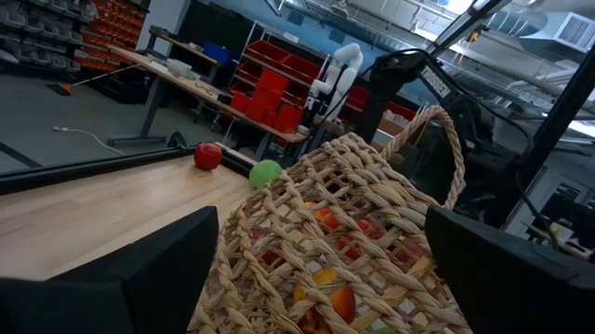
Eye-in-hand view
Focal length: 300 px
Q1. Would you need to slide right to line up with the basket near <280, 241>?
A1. No

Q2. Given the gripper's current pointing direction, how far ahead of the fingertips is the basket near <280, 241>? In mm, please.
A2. About 56 mm

